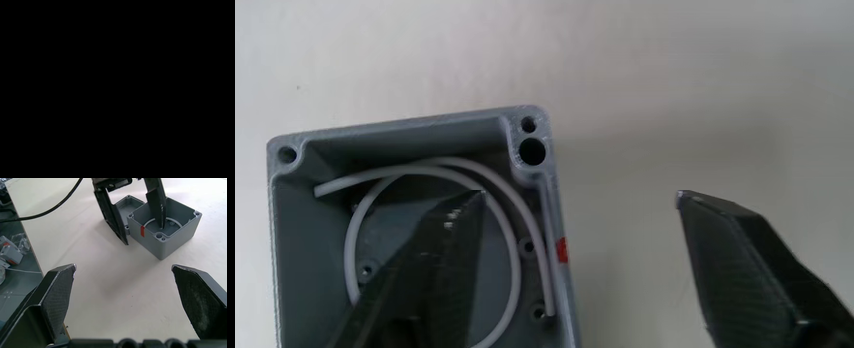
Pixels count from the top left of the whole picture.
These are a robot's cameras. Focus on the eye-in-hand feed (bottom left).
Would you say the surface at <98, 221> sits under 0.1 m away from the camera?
nope
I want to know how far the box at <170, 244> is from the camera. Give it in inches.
7.0 in
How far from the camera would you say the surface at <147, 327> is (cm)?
15.5 cm
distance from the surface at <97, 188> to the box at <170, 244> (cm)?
12.0 cm
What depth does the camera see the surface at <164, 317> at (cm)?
15.7 cm
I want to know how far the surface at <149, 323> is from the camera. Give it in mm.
156 mm
